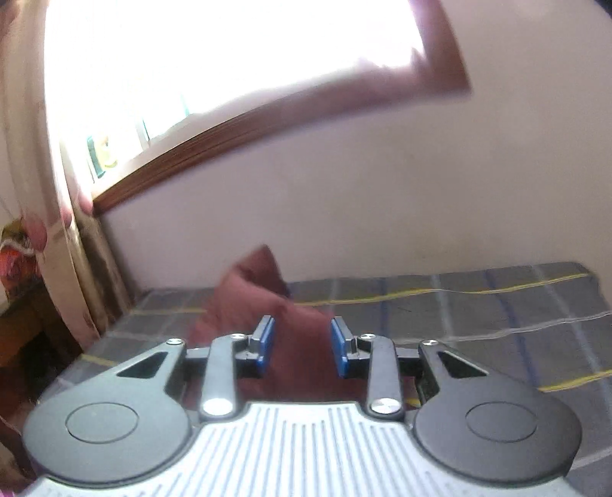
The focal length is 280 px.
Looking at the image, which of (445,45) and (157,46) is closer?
(445,45)

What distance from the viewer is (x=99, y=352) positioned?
0.58 m

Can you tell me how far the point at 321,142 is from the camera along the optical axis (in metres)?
0.55

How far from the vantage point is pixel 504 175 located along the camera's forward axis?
45.8cm

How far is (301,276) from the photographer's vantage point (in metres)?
0.69

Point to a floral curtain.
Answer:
[57,229]

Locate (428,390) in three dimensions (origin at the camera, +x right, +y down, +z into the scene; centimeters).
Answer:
(3.3, 3.6, 7.0)

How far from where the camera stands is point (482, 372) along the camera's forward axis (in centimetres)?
6.9

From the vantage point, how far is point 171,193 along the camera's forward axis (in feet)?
2.29

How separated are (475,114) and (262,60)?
0.48 meters

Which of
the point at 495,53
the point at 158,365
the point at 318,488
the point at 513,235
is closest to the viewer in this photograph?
the point at 318,488

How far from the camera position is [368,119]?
0.50 metres

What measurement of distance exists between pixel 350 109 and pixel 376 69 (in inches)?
4.21

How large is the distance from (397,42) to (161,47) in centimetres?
65.9

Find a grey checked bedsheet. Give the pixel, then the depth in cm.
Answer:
(459, 314), 42.1 cm

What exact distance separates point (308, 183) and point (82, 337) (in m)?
0.93

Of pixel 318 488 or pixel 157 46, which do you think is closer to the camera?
pixel 318 488

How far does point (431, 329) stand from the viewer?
1.362 feet

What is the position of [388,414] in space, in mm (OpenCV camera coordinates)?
(18, 35, 56)
